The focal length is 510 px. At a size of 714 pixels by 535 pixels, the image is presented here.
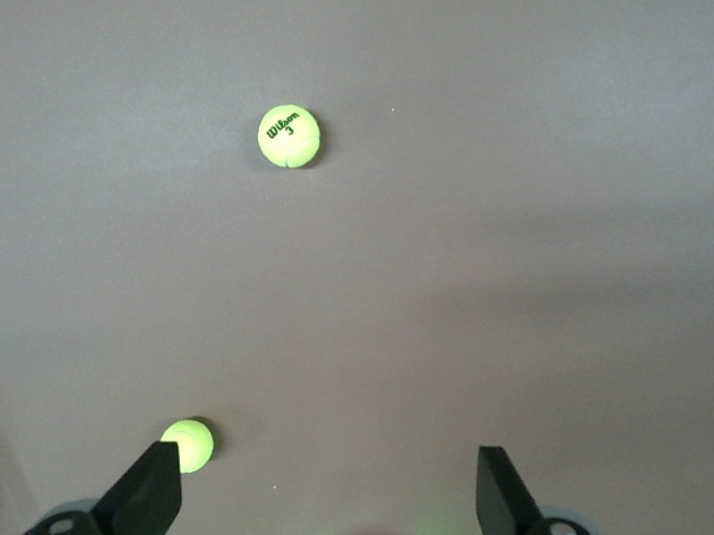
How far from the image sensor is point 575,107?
58.9 cm

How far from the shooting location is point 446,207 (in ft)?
2.021

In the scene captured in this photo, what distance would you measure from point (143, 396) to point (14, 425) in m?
0.193

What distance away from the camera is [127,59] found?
1.951 feet

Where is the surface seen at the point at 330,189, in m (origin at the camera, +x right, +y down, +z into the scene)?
(-0.032, -0.094, 0.616)

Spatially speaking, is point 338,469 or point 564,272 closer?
point 564,272

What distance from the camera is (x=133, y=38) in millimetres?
590

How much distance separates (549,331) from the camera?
0.642m

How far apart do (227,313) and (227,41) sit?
326 millimetres

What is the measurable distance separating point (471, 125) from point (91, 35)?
452 millimetres

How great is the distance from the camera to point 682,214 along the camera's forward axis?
608 millimetres

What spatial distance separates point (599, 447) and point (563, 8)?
553mm

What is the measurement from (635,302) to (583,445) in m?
0.207

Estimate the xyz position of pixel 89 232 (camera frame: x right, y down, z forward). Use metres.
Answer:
(-0.337, -0.044, 0.636)

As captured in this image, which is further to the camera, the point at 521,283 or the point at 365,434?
the point at 365,434

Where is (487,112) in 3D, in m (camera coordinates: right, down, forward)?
(0.153, -0.181, 0.593)

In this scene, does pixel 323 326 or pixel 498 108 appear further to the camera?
pixel 323 326

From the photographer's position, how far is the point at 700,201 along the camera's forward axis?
1.982 feet

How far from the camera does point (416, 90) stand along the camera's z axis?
1.939 ft

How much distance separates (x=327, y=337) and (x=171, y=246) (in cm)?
22.8

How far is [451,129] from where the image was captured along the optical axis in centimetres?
59.8
